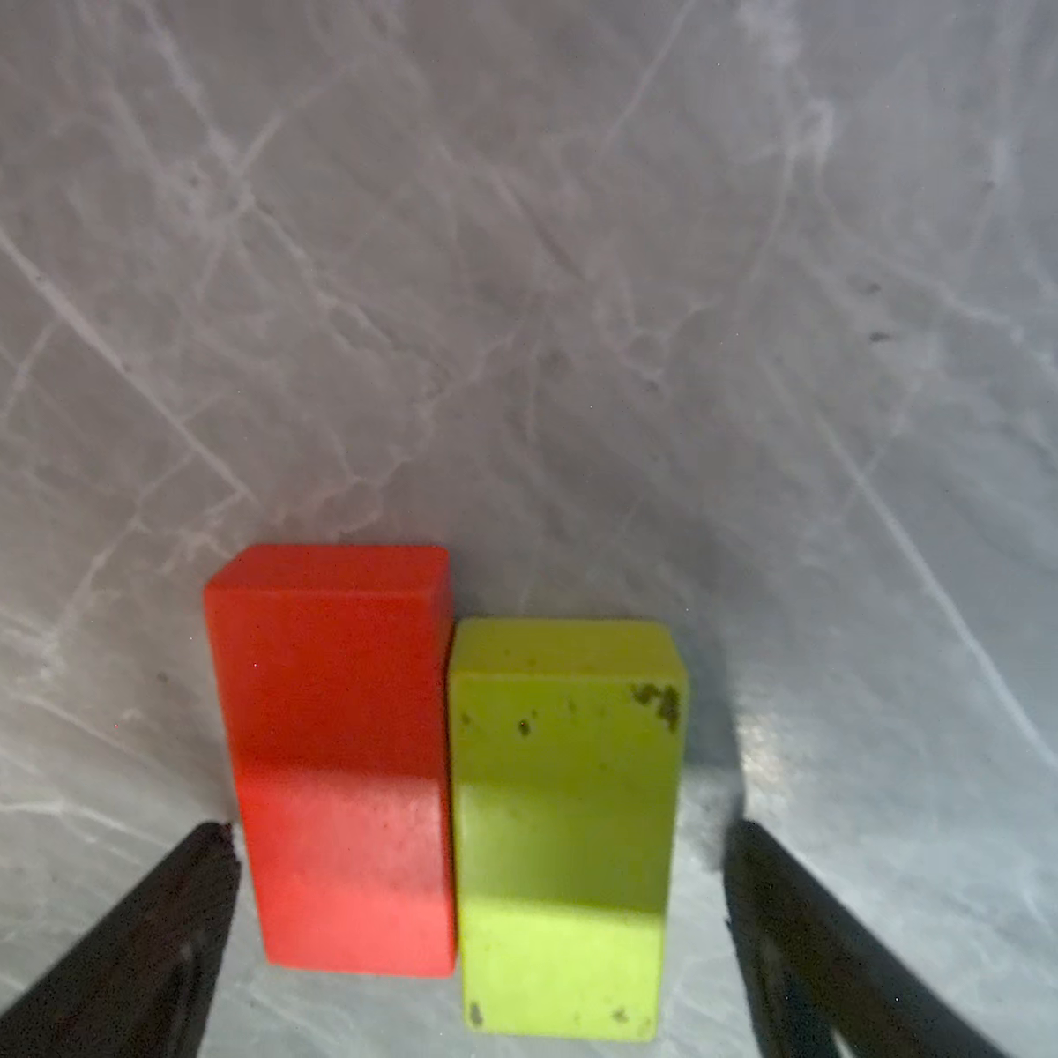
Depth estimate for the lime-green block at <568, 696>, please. 2.9 inches
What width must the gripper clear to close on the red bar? 1.1 inches
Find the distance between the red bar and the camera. 2.9 inches
